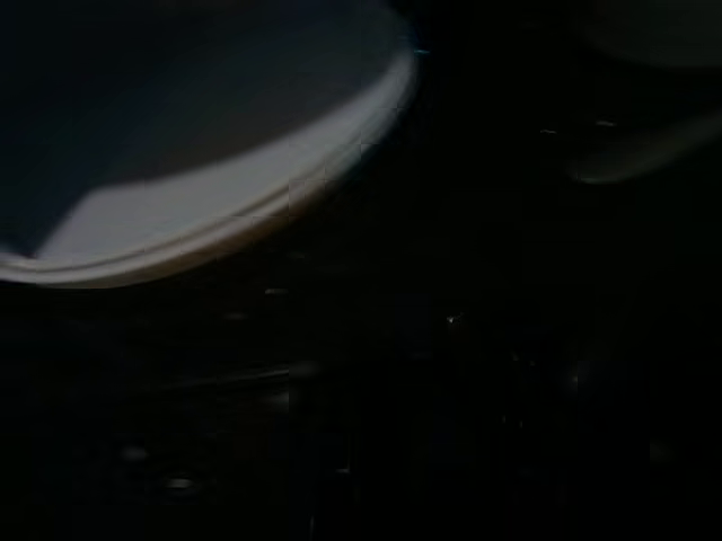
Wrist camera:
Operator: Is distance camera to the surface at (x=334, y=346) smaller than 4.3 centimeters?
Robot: No
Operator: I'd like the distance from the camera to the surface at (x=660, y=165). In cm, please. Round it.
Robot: 13
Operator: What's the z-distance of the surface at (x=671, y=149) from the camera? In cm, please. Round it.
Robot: 13
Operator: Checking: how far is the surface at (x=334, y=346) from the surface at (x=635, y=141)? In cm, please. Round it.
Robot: 11
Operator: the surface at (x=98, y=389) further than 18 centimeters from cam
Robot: No
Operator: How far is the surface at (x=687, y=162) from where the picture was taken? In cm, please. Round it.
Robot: 13
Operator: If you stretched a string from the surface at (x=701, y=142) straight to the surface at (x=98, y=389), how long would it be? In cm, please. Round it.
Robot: 17
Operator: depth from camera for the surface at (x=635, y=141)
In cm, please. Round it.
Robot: 13
